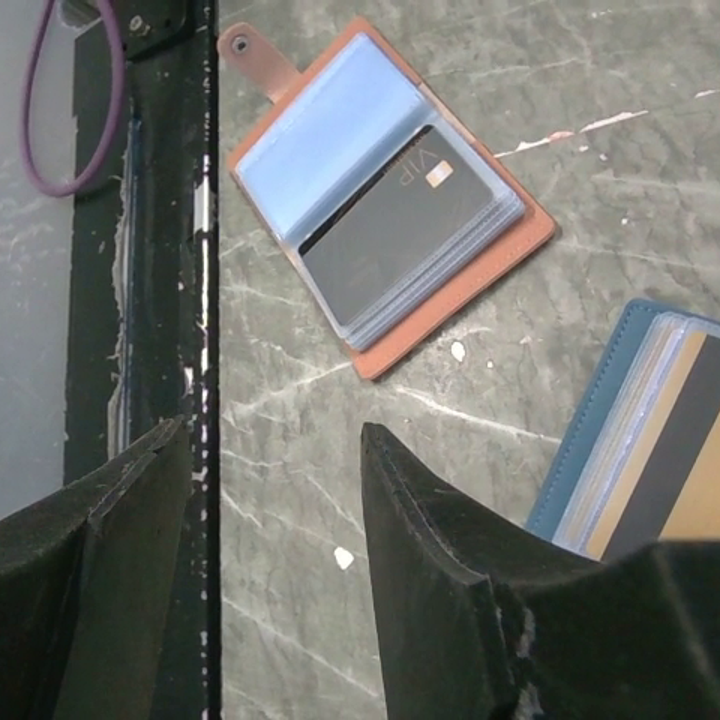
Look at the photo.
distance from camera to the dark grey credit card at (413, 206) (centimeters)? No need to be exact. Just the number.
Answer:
29
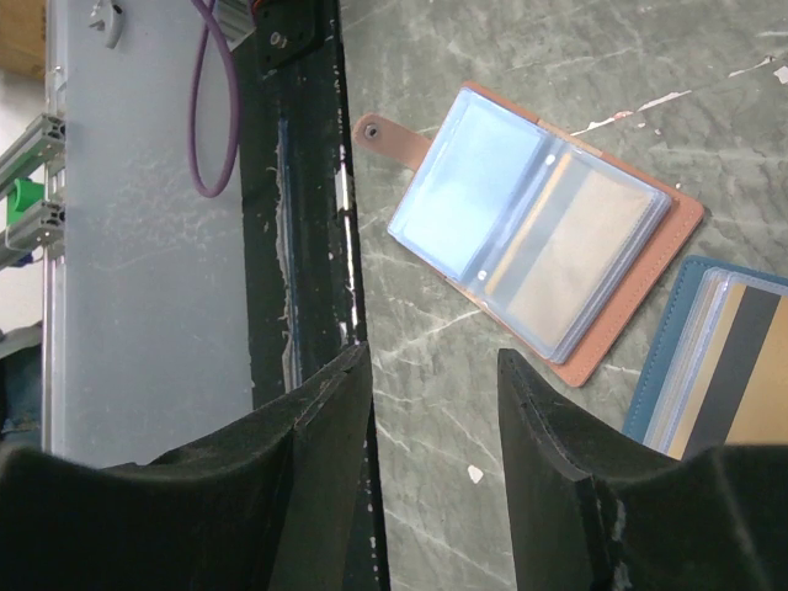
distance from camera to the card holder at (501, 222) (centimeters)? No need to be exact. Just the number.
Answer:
29
